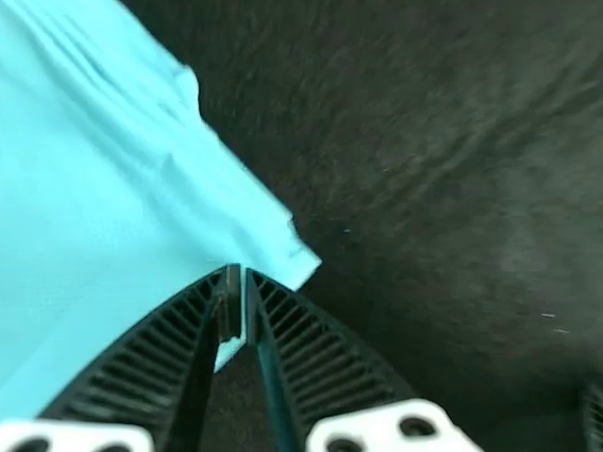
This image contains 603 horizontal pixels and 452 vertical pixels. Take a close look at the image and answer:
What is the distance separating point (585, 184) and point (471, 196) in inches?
1.48

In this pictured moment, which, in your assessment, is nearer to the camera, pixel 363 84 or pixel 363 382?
pixel 363 382

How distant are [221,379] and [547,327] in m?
0.111

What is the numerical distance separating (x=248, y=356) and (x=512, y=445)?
0.094 metres

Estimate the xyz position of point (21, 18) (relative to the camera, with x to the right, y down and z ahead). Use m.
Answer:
(-0.091, -0.068, 0.153)

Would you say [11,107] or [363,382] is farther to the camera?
[11,107]

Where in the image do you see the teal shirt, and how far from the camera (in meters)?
[68,210], 0.165 meters

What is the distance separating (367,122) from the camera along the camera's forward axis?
163 millimetres

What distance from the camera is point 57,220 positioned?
6.50 inches

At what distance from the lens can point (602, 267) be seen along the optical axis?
0.548 feet

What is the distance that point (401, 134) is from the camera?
0.537ft

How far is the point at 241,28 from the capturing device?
161 millimetres

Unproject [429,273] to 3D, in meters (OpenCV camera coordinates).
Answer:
(0.043, 0.016, 0.166)

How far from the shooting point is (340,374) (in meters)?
0.091

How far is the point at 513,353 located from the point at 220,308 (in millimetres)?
105

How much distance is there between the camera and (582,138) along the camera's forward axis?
0.165 meters

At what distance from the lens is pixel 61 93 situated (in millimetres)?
159
